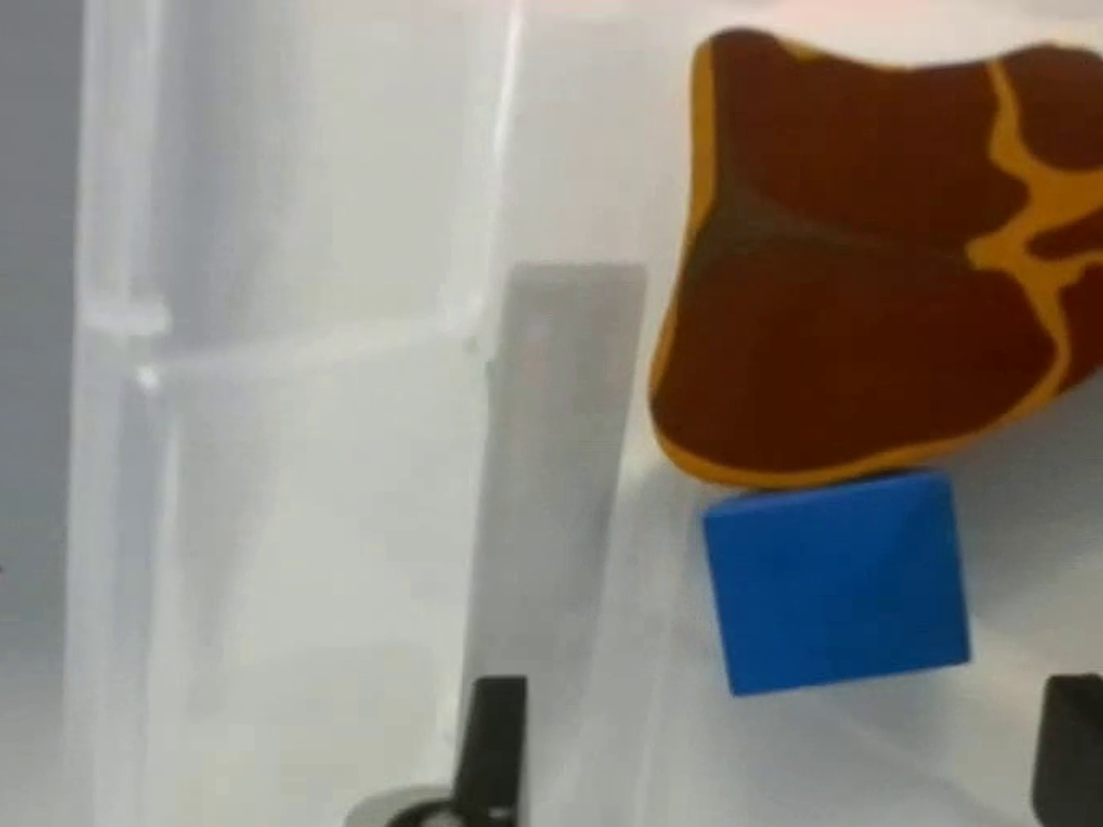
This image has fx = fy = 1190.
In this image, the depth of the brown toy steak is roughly 172 millimetres.
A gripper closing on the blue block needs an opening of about 37 millimetres.
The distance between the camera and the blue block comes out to 180 millimetres.
